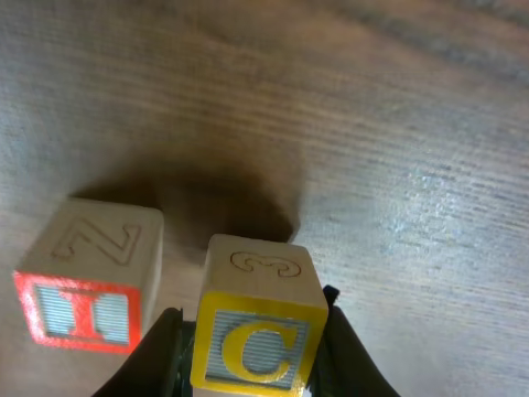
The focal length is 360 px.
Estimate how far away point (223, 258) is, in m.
0.090
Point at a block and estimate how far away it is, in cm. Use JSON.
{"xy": [262, 309], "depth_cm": 7.7}
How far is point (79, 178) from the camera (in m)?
0.102
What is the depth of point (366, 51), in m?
0.081
